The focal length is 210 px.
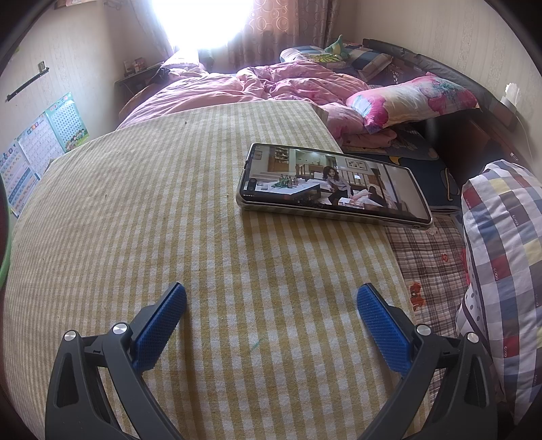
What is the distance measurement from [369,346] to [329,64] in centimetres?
167.4

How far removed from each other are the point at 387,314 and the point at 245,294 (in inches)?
2.89

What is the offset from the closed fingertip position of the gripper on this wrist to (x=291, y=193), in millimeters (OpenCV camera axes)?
(13, -61, 14)

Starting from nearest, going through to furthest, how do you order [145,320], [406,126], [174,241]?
[145,320]
[174,241]
[406,126]

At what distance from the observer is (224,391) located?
0.258 feet

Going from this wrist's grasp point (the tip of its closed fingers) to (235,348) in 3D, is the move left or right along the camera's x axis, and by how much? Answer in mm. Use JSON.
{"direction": "left", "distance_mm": 19}

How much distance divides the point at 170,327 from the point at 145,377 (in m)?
0.04

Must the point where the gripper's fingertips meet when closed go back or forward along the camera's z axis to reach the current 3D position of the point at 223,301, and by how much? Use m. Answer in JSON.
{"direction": "back", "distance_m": 0.022}

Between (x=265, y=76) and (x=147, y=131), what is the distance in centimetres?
121.4

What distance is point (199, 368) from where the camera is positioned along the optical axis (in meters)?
0.09

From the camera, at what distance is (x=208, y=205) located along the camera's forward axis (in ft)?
0.49

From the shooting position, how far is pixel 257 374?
0.280ft

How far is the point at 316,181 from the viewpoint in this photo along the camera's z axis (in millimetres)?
150

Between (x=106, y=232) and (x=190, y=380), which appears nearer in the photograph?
(x=190, y=380)

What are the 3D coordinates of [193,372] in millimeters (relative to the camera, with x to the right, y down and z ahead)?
(-40, 74, 83)

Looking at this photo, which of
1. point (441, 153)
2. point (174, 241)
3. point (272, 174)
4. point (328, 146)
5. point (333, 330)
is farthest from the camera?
point (441, 153)

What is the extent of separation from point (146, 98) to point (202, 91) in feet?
2.79

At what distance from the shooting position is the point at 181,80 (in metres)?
1.02

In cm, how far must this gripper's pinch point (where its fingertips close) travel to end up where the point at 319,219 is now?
5.5

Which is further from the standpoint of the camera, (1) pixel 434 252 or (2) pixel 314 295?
(1) pixel 434 252

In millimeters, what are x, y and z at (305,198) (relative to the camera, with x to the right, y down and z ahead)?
(23, -21, 141)

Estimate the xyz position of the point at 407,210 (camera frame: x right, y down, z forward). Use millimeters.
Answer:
(108, -15, 140)

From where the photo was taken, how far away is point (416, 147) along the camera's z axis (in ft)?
2.65

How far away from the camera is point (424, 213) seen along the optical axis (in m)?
0.14

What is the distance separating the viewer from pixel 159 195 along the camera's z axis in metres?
0.16

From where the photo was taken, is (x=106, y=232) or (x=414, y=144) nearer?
(x=106, y=232)

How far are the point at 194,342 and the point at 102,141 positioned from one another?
0.35 metres
